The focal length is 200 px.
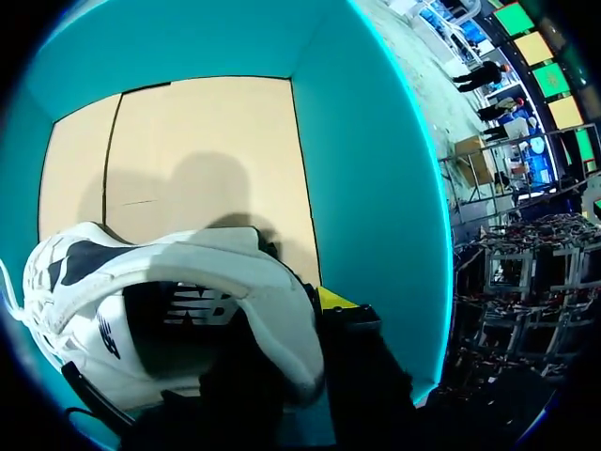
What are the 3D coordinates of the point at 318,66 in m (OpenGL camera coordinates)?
(0.012, 0.135, -0.141)

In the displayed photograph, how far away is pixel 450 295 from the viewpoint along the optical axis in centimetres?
7.0

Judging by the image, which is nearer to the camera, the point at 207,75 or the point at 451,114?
the point at 207,75

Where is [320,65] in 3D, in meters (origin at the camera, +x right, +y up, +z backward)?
(0.014, 0.133, -0.138)

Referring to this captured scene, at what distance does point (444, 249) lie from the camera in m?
0.071

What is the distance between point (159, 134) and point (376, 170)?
7.58 inches

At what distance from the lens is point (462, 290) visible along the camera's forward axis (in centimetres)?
162.4

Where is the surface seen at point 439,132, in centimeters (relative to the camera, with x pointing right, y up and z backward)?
(154.6, 96.9, -177.0)

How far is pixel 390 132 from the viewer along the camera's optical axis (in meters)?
0.092

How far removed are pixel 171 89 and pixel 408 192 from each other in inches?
9.48

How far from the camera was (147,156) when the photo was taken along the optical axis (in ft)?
0.452

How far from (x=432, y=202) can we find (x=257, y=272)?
0.262 feet

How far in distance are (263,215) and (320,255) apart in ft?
0.214

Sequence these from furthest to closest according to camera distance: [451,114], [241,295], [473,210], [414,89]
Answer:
1. [451,114]
2. [473,210]
3. [414,89]
4. [241,295]

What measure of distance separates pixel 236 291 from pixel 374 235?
8.5 cm

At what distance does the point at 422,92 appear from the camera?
1.797 meters

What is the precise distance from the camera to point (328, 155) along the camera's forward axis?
15.3 cm

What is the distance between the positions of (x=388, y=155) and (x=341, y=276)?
4.05 inches

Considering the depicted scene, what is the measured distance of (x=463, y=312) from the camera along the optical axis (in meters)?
1.455

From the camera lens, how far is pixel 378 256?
114 millimetres

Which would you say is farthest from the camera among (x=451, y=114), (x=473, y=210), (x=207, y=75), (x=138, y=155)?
(x=451, y=114)

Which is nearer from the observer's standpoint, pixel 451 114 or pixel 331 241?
pixel 331 241

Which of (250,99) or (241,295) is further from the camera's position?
(250,99)
